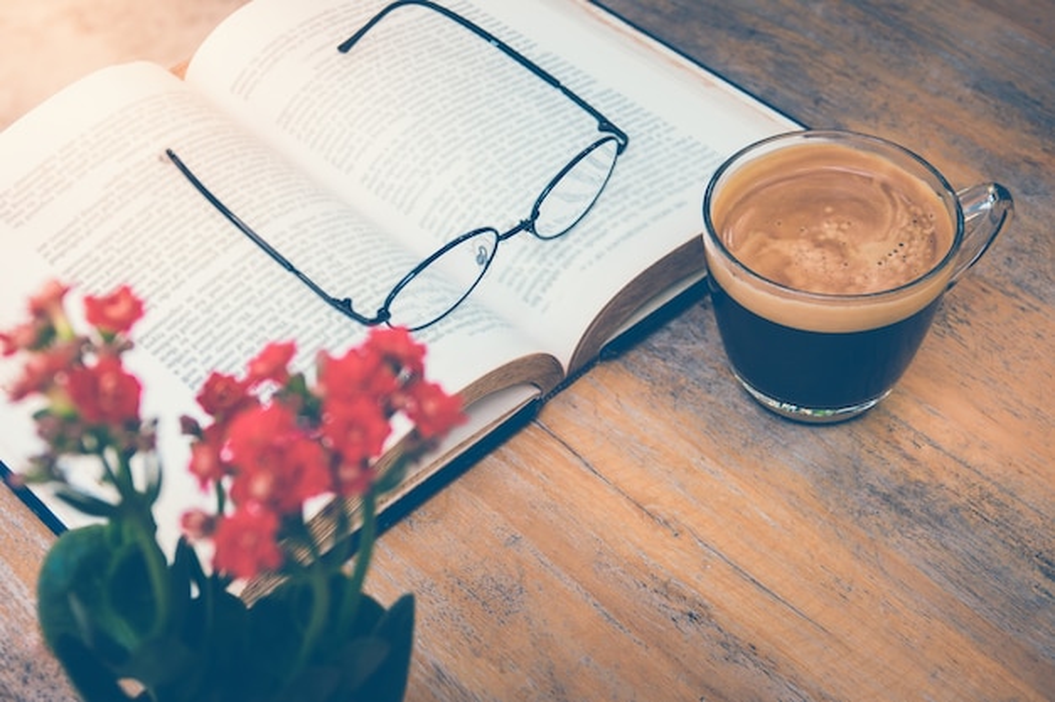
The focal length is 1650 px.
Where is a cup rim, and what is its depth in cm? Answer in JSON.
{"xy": [835, 138], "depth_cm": 55.2}
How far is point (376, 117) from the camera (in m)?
0.635
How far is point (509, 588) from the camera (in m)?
0.539
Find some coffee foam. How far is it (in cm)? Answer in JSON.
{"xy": [831, 238], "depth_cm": 54.2}
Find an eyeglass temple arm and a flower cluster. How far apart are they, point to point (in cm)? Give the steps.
Eyeglass temple arm: pixel (272, 251), depth ≈ 58.2 cm
Flower cluster: pixel (305, 436), depth ≈ 37.9 cm
Offset across the image ≈ 6.7 cm
Depth offset = 58.2 − 37.9 = 20.3 cm
Straight-line distance = √(offset across the image² + depth offset²) = √(6.7² + 20.3²) = 21.4 cm
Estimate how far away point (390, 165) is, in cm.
62.1
